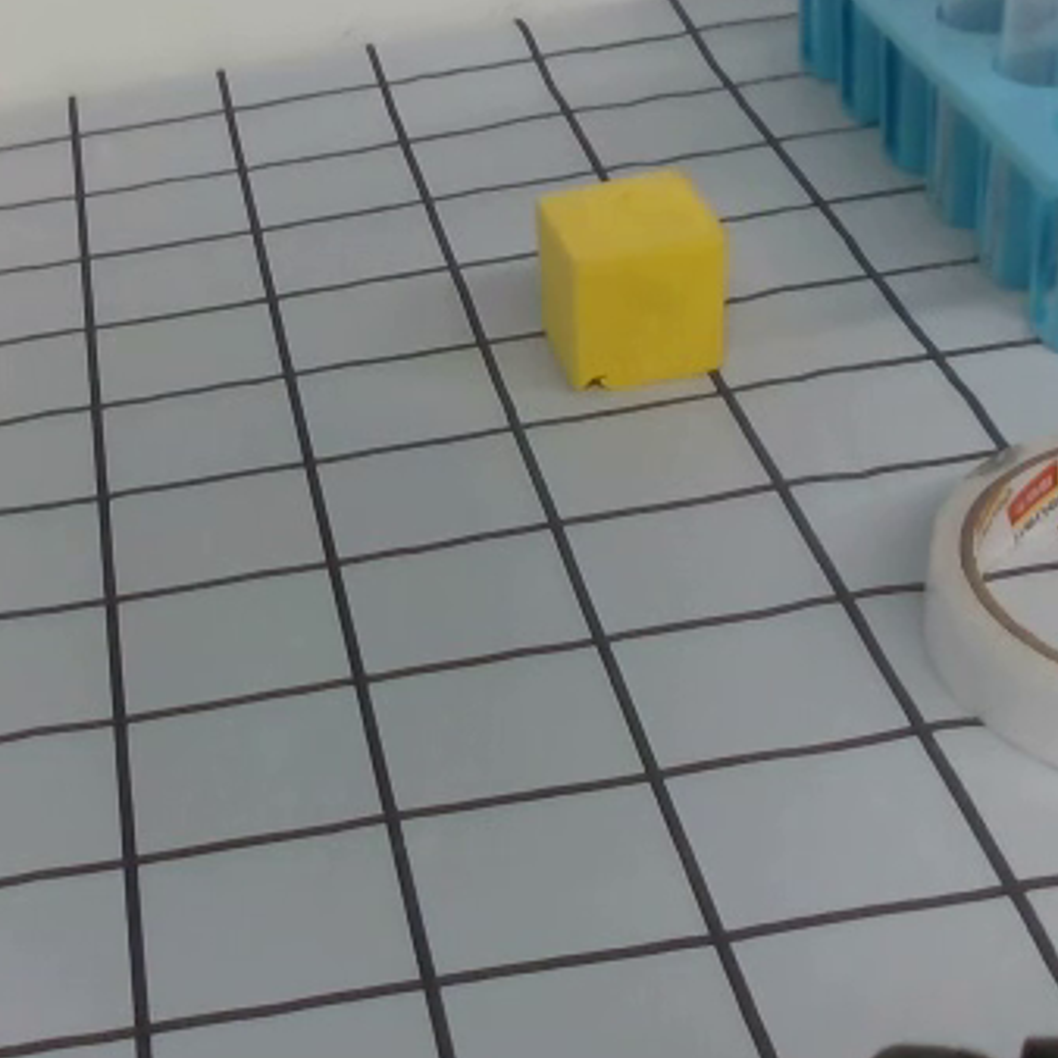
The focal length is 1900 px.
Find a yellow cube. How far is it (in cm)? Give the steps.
Location: (630, 248)
Edges: (616, 182), (652, 379)
Span in pixels = √((652 − 616)² + (379 − 182)²) = 200 px
Physical span ≈ 4.9 cm
Distance = focal length × physical span ÷ span in pixels = 1900 × 4.9 ÷ 200 = 46.5 cm
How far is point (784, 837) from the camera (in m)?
0.347
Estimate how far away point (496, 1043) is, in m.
0.318
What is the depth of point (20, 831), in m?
0.372
